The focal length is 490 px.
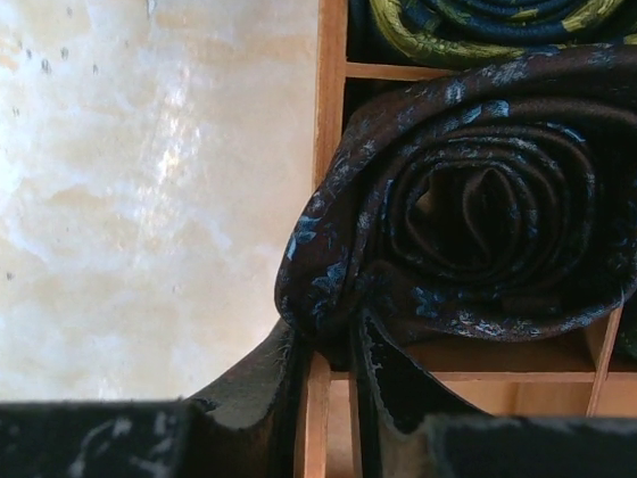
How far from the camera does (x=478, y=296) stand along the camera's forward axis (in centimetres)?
13.3

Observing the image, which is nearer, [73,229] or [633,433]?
[633,433]

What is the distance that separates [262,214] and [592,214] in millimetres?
106

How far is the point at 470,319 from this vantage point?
128mm

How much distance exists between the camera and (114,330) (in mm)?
190

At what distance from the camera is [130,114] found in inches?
6.53

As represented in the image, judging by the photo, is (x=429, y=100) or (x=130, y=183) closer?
(x=429, y=100)

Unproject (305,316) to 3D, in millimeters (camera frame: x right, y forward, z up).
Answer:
(-3, 119, -19)

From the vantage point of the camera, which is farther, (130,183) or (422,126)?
(130,183)

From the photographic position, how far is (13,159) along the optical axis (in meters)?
0.170

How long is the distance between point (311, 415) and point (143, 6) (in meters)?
0.133

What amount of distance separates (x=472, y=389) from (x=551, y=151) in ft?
0.361

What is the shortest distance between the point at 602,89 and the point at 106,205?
0.155m

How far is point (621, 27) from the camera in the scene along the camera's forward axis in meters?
0.118

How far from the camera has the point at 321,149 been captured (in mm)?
122

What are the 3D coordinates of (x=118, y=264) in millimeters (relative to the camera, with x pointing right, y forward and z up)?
(-72, 182, -9)

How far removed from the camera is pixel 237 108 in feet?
0.543

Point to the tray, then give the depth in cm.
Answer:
[331,76], 12.1 cm
